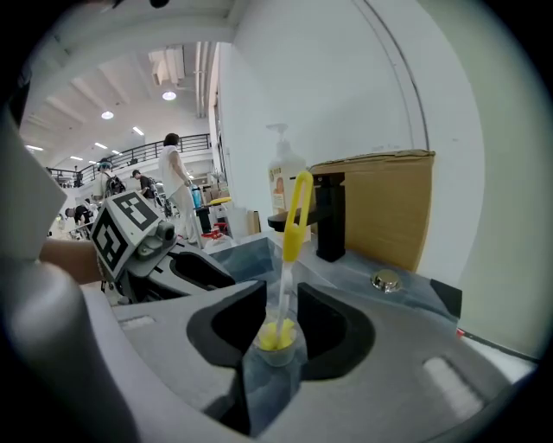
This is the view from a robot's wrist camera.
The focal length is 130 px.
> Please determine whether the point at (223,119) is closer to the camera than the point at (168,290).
no
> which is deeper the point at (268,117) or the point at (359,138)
The point at (268,117) is the farther one.
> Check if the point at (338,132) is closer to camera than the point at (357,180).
no
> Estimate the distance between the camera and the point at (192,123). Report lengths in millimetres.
Roughly 3905 mm.
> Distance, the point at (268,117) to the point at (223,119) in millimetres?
1778 mm
